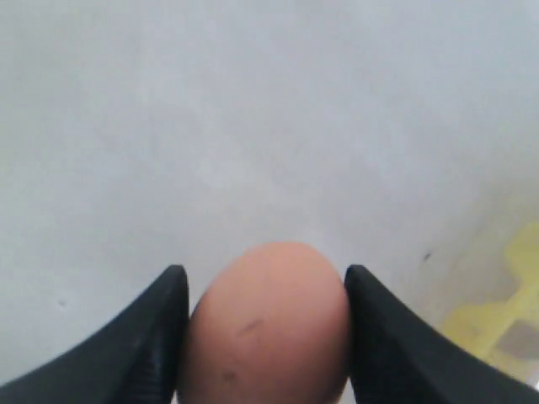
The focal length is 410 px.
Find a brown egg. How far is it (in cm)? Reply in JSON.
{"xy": [268, 342], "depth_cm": 8.5}
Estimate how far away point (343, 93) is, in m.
0.16
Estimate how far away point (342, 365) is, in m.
0.09
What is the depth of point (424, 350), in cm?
7.6
